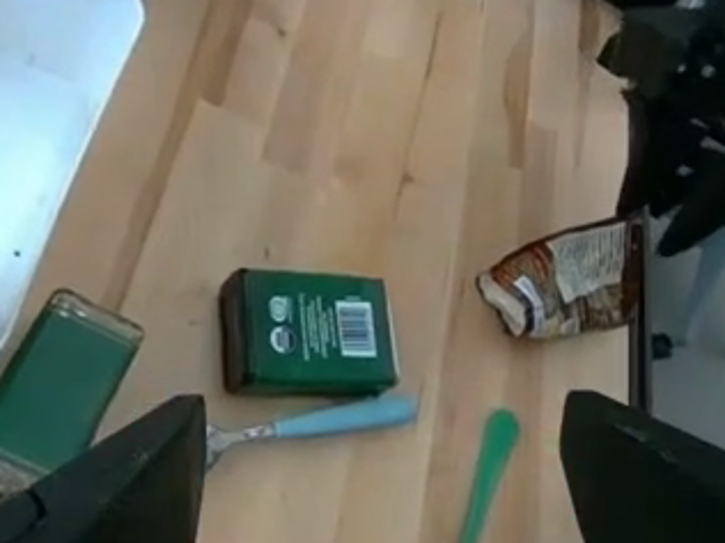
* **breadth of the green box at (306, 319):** 0.06 m
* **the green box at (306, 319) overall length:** 0.08 m
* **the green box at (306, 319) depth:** 0.36 m
